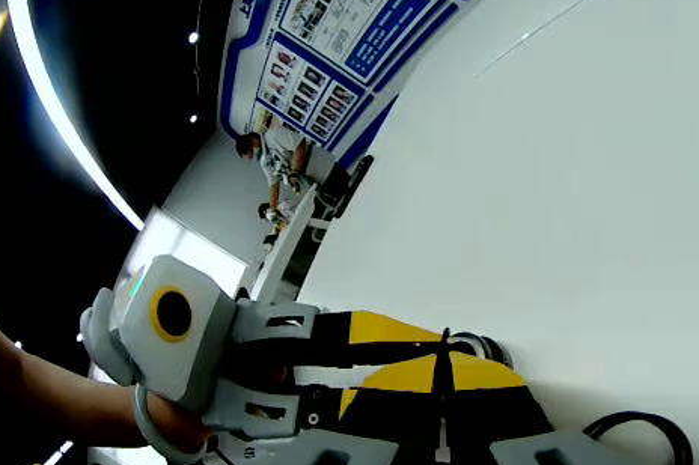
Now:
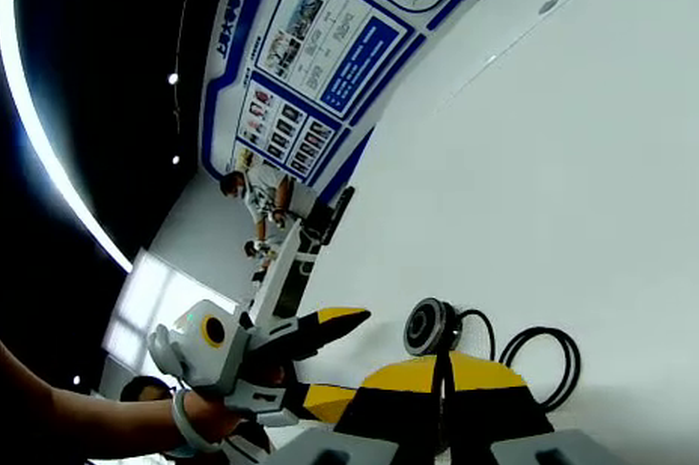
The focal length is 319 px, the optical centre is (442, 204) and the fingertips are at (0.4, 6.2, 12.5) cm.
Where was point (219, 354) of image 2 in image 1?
[182, 351]
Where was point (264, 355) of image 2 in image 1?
[255, 351]
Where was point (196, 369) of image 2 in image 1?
[147, 375]
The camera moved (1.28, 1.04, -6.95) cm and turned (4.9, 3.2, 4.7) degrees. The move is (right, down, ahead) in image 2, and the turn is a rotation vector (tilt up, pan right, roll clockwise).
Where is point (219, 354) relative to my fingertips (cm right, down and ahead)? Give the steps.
In image 1: (182, 351)
Lens distortion: too large to triangulate
Depth by eye ≈ 18.8 cm
Right of the camera ≈ -18.0 cm
Down from the camera ≈ 12.0 cm
From the fingertips = (right, down, depth) − fingertips = (-18.0, 12.0, 18.8) − (0.4, 6.2, 12.5) = (-18.4, 5.8, 6.3) cm
Would the fingertips close on that exact spot? no
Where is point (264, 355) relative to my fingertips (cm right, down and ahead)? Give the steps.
In image 1: (255, 351)
Lens distortion: too large to triangulate
Depth by eye ≈ 23.0 cm
Right of the camera ≈ -16.0 cm
Down from the camera ≈ 13.6 cm
From the fingertips = (right, down, depth) − fingertips = (-16.0, 13.6, 23.0) − (0.4, 6.2, 12.5) = (-16.4, 7.4, 10.5) cm
Would the fingertips close on that exact spot? no
